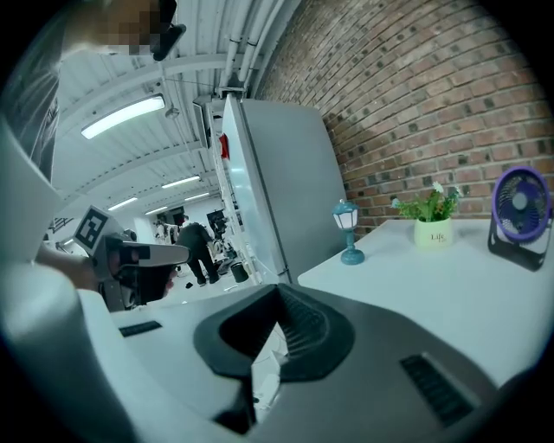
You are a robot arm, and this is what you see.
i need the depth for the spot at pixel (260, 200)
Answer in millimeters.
492 millimeters

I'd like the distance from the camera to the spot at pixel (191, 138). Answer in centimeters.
218.4 centimeters

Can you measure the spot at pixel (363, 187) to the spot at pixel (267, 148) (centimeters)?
55.8 centimeters

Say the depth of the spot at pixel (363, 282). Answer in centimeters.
25.6 centimeters

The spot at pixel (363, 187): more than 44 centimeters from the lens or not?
Yes

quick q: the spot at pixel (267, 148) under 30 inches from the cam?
Yes

